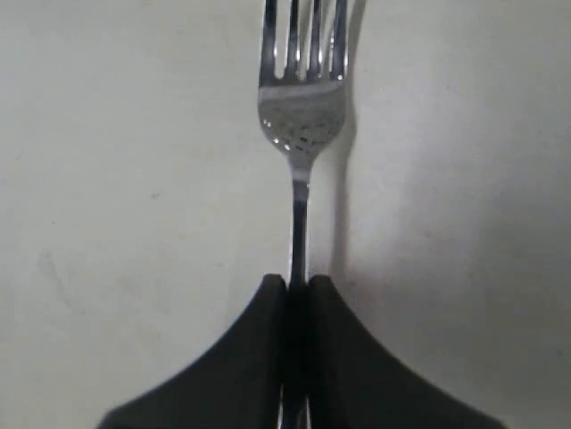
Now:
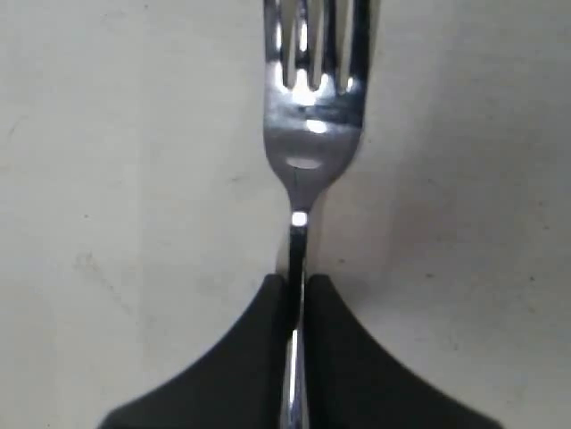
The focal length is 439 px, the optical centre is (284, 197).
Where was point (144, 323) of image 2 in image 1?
[80, 312]
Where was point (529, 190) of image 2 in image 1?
[346, 210]
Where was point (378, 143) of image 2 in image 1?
[250, 171]
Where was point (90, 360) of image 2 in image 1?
[36, 344]
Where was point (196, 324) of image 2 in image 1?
[116, 314]
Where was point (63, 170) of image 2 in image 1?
[48, 183]
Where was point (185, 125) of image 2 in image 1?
[130, 154]
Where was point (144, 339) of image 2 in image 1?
[77, 326]
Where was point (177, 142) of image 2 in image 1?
[123, 165]
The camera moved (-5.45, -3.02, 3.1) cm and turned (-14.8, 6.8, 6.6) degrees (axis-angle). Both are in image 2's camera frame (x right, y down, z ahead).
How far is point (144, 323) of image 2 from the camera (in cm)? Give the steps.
Match in image 1: (80, 312)
Lens distortion: small
Without the rotation = (80, 312) rotated by (14.8, -6.8, -6.6) degrees = (31, 226)
Shift in x = 31 - 144 = -113 px
Pixels from centre = 31 - 284 = -253 px
Depth = (focal length × move right - pixels from centre × move ahead) / shift = (439 × (-5.45) - (-253) × 3.1) / (-113) = (-2392.55 - (-784.3)) / (-113) = -1608.25 / (-113) = 14.2 cm
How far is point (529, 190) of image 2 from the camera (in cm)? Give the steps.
Match in image 1: (346, 210)
Lens distortion: small
Without the rotation = (346, 210) rotated by (14.8, -6.8, -6.6) degrees = (289, 91)
Shift in x = 289 - 529 = -240 px
Pixels from centre = 289 - 284 = 5 px
Depth = (focal length × move right - pixels from centre × move ahead) / shift = (439 × (-5.45) - 5 × 3.1) / (-240) = (-2392.55 - 15.5) / (-240) = -2408.05 / (-240) = 10.0 cm
